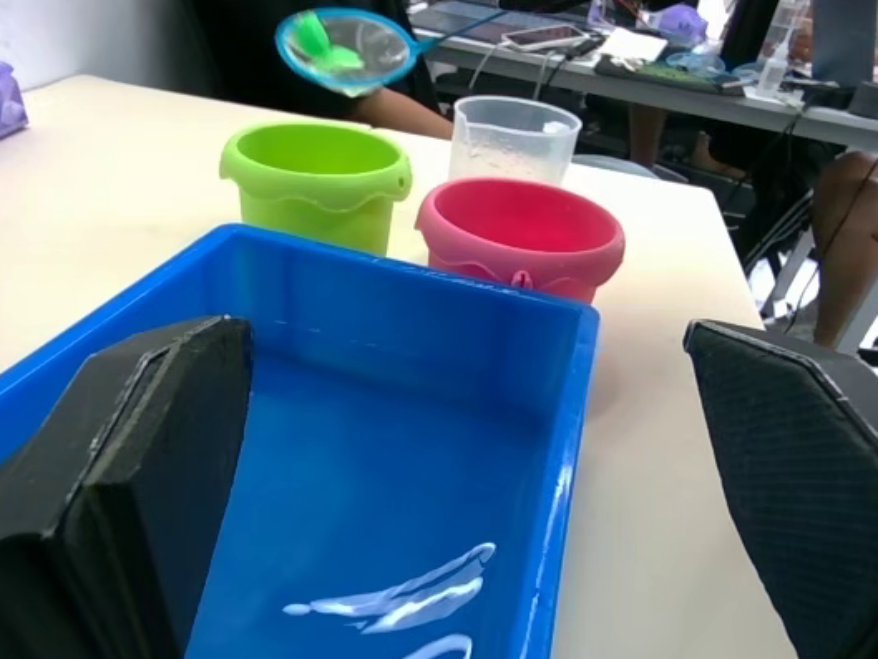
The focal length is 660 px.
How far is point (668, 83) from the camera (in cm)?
108.8
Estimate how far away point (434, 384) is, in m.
0.328
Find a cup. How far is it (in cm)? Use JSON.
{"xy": [312, 181], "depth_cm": 35.1}
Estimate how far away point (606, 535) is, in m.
0.279
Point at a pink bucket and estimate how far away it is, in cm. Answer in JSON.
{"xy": [538, 236], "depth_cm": 39.7}
